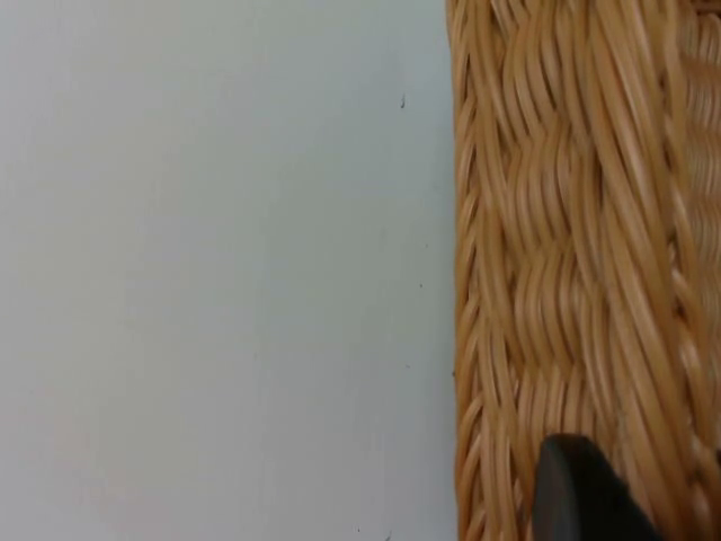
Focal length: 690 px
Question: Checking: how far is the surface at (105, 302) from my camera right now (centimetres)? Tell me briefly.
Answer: 22.0 centimetres, roughly.

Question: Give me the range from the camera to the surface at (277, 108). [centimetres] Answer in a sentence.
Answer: It's 26.2 centimetres away.

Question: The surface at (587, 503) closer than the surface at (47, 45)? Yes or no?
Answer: yes

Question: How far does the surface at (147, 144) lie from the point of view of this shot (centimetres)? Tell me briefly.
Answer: About 23.3 centimetres.

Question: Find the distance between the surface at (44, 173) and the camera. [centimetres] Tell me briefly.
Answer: Approximately 21.5 centimetres.

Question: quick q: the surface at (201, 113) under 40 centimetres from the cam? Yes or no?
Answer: yes

